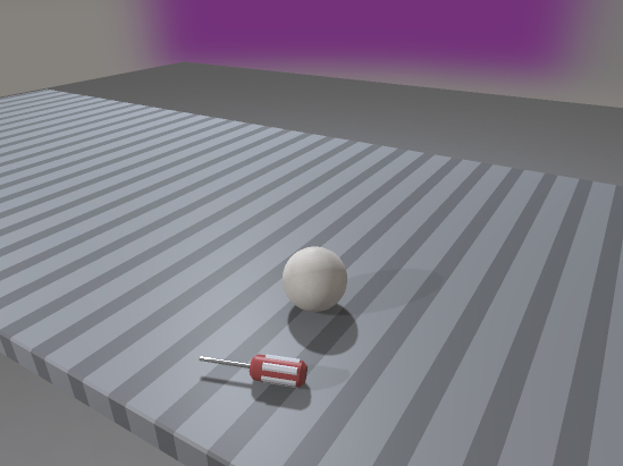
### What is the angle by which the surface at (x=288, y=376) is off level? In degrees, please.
68

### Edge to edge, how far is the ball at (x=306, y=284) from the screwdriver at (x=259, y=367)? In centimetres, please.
6.3

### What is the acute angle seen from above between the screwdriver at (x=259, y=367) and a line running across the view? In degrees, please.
11

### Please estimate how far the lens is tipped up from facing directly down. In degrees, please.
63

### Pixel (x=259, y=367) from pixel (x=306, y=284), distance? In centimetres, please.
8.6

